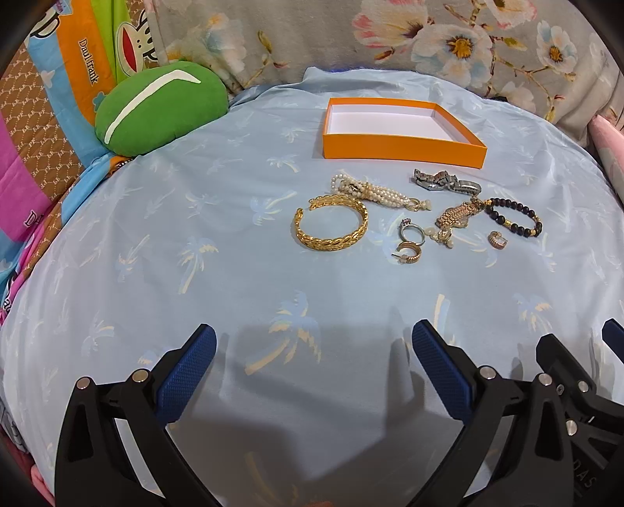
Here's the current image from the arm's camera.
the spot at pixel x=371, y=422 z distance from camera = 9.3 centimetres
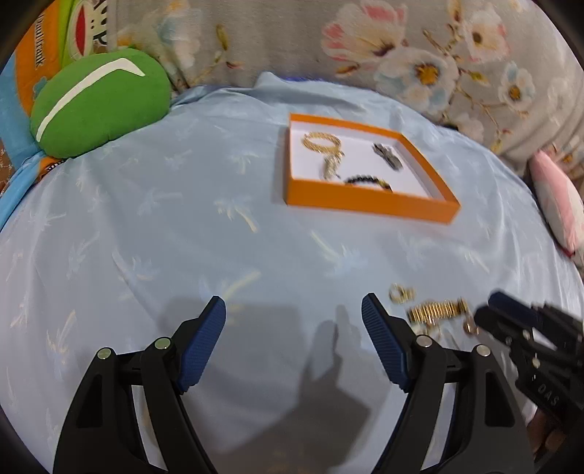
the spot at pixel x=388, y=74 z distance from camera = 38.9 centimetres
